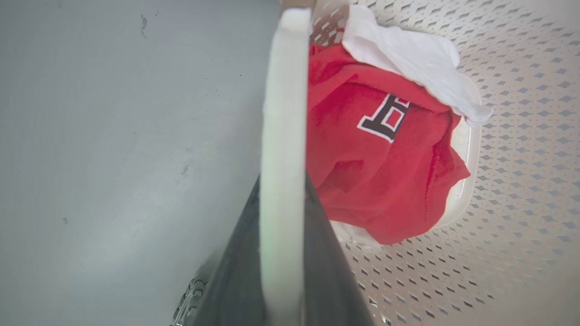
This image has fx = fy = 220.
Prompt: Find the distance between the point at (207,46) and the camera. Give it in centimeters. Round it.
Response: about 33 centimeters

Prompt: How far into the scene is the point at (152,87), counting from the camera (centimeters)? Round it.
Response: about 32 centimeters

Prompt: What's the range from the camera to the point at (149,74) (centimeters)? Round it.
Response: about 32 centimeters

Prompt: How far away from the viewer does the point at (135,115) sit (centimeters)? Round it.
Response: about 31 centimeters

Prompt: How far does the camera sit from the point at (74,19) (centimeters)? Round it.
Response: about 28 centimeters

